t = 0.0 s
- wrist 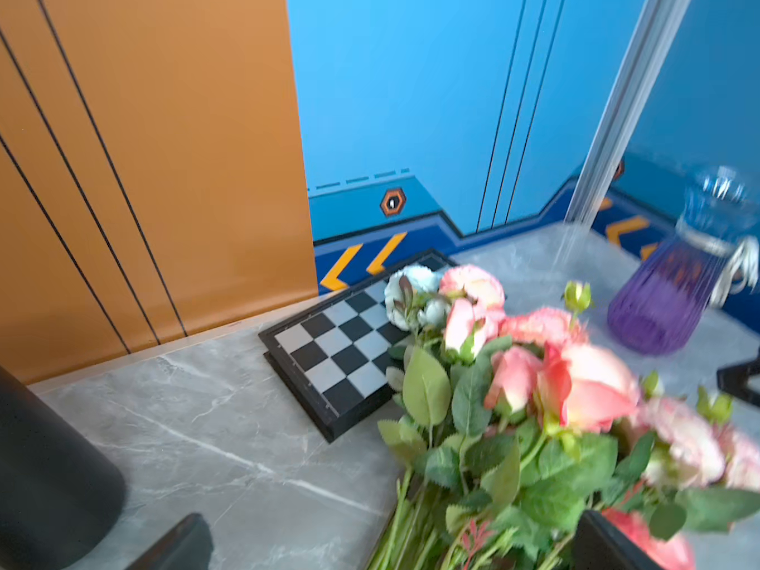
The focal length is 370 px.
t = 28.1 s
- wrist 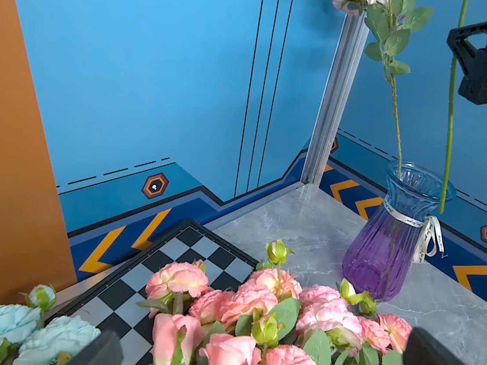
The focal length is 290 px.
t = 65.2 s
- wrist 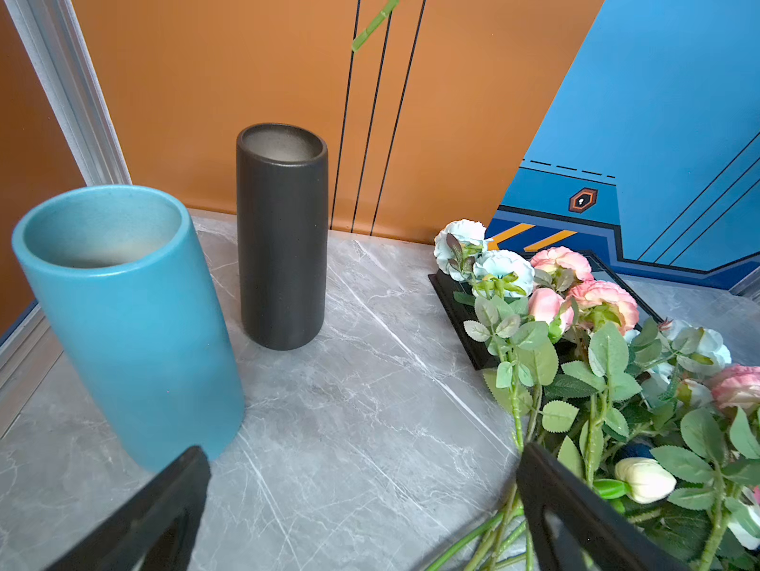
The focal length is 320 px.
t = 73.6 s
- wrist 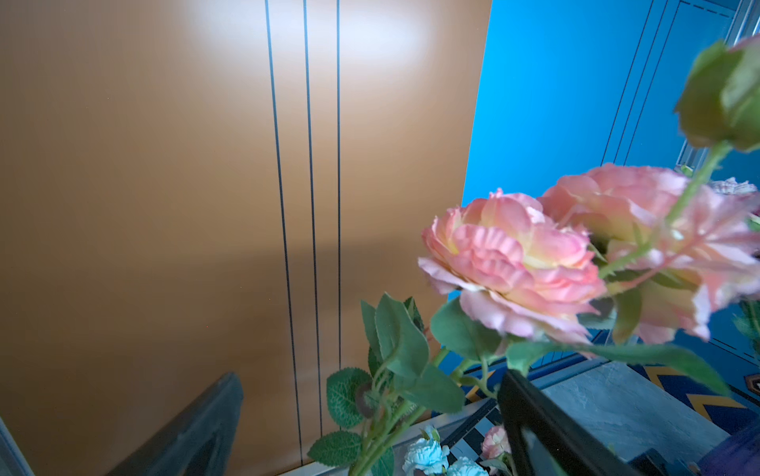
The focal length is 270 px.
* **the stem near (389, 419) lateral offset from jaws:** 0.4 inches right
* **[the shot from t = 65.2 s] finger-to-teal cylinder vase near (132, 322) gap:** 5.2 inches
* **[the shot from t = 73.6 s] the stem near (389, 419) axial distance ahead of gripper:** 1.0 inches
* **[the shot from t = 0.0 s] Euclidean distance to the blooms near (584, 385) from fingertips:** 8.4 inches
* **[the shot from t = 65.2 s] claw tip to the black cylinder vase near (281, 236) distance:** 8.0 inches
